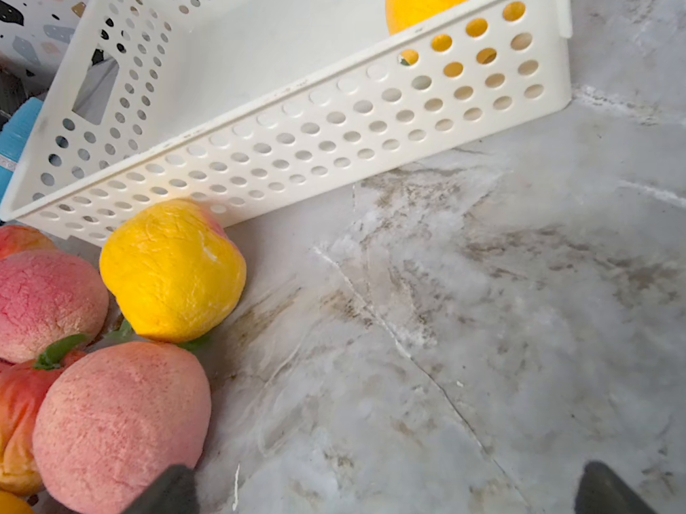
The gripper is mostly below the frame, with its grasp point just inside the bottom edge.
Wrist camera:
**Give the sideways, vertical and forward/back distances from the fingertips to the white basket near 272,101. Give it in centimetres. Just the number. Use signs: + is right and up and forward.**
[-5.1, 4.6, 13.3]

